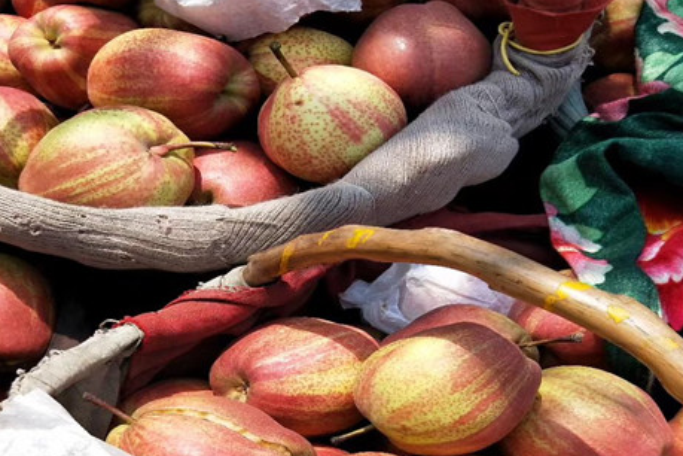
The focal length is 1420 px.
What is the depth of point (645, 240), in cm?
71.6
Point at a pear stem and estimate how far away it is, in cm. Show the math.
Location: (189, 145)
Edge pixels: (151, 149), (234, 143)
Apparent size = √((234 − 151)² + (149 − 143)²) = 83 px
Actual size ≈ 3.9 cm
Distance = focal length × actual size ÷ apparent size = 1420 × 3.9 ÷ 83 = 66.7 cm
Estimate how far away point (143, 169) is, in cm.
65.4
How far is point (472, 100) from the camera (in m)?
0.679
